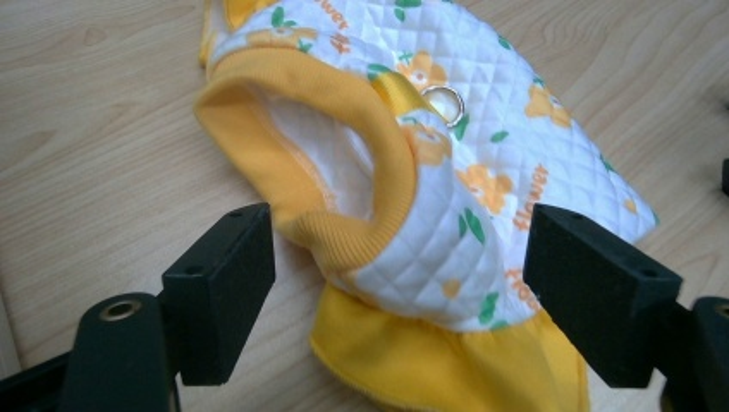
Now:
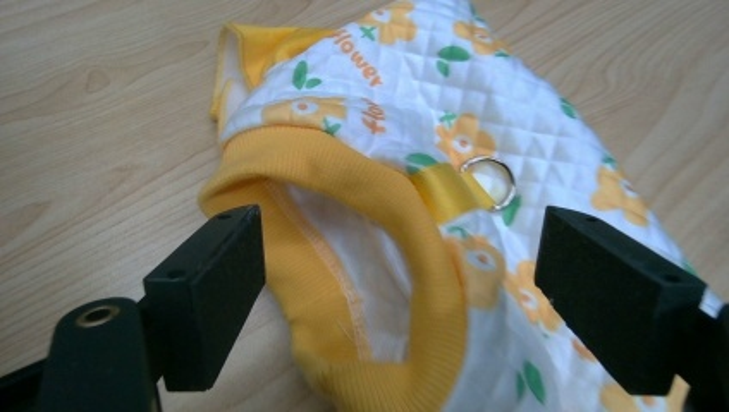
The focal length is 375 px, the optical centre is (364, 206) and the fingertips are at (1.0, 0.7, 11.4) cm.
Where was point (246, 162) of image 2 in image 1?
[234, 70]
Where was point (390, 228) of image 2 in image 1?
[355, 123]
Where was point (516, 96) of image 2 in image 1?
[461, 33]
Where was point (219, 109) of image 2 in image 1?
[207, 53]
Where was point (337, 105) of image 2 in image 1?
[309, 32]
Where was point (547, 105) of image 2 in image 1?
[487, 40]
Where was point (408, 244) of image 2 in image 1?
[369, 129]
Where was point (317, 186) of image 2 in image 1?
[293, 91]
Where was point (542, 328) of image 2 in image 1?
[488, 211]
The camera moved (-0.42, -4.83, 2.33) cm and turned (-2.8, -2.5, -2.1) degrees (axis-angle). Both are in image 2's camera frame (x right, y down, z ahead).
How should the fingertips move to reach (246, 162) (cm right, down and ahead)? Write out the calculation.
Match in image 1: (234, 70)
Lens distortion: small
With the camera's turn undone = (234, 70) rotated by (2.8, 2.5, 2.1) degrees = (255, 46)
Parallax in y = 46 − 162 = -116 px
Pixels from centre = 46 − 206 = -160 px
Depth = (focal length × move down − pixels from centre × move ahead) ÷ parallax = (375 × (-4.83) − (-160) × 2.33) ÷ (-116) = (-1811.25 − (-372.8)) ÷ (-116) = -1438.45 ÷ (-116) = 12.4 cm
Right of the camera = (x − centre x) × depth ÷ focal length = (246 − 364) × 12.4 ÷ 375 = -3.9 cm
Down from the camera = (y − centre y) × depth ÷ focal length = (162 − 206) × 12.4 ÷ 375 = -1.5 cm
Offset = (right, down, depth) − fingertips = (-3.9, -1.5, 12.4) − (1.0, 0.7, 11.4) = (-4.9, -2.2, 1.0) cm
Between the fingers? no
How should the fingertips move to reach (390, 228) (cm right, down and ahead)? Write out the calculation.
Match in image 1: (355, 123)
Lens distortion: small
With the camera's turn undone = (355, 123) rotated by (2.8, 2.5, 2.1) degrees = (375, 104)
Parallax in y = 104 − 228 = -124 px
Pixels from centre = 104 − 206 = -102 px
Depth = (focal length × move down − pixels from centre × move ahead) ÷ parallax = (375 × (-4.83) − (-102) × 2.33) ÷ (-124) = (-1811.25 − (-237.66)) ÷ (-124) = -1573.59 ÷ (-124) = 12.7 cm
Right of the camera = (x − centre x) × depth ÷ focal length = (390 − 364) × 12.7 ÷ 375 = 0.9 cm
Down from the camera = (y − centre y) × depth ÷ focal length = (228 − 206) × 12.7 ÷ 375 = 0.7 cm
Offset = (right, down, depth) − fingertips = (0.9, 0.7, 12.7) − (1.0, 0.7, 11.4) = (-0.1, 0.0, 1.3) cm
Between the fingers? maybe
